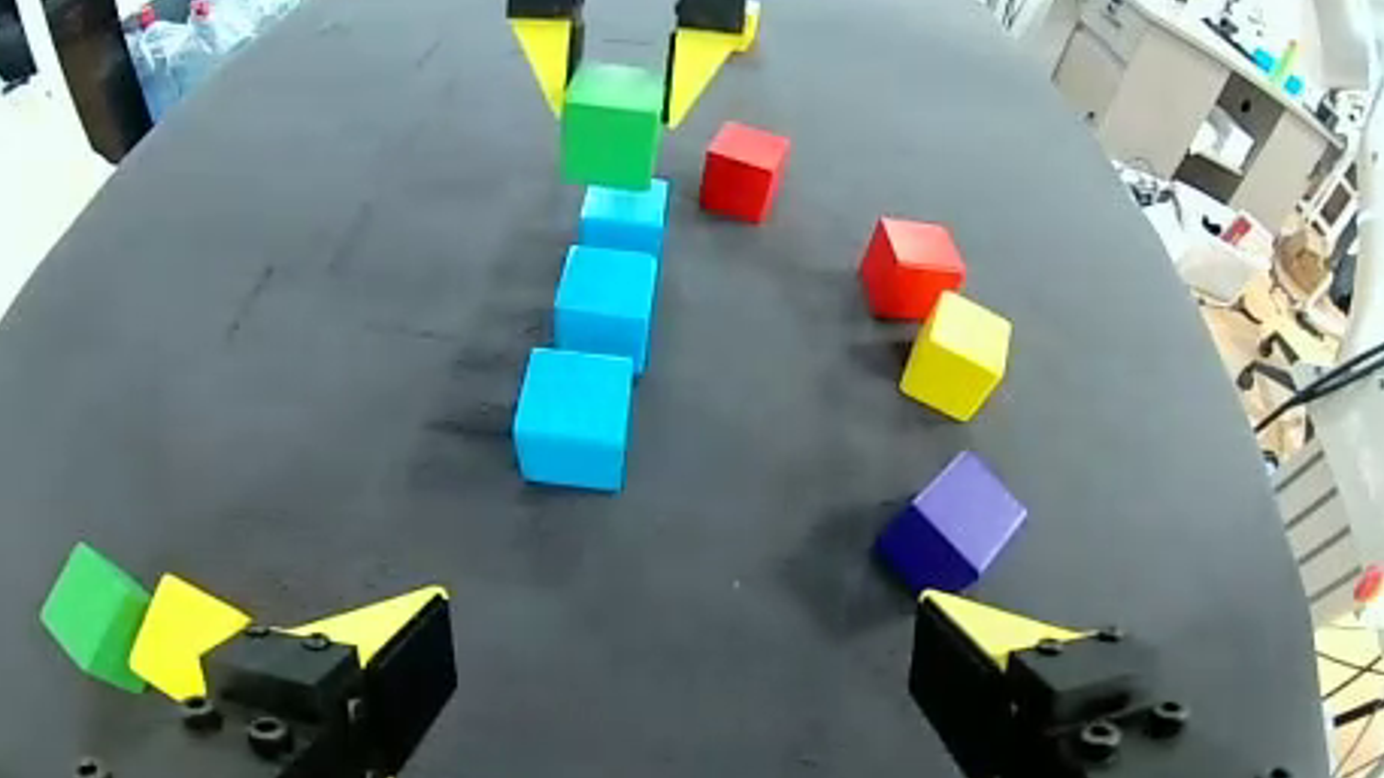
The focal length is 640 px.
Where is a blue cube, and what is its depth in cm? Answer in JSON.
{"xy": [573, 407], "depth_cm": 17.5}
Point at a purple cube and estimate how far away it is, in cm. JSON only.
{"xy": [949, 534], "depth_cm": 16.2}
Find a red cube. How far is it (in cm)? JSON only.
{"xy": [910, 264], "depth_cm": 23.1}
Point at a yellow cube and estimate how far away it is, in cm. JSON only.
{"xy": [958, 361], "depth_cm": 20.7}
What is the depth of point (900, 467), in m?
0.210
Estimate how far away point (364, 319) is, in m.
0.222
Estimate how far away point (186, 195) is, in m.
0.258
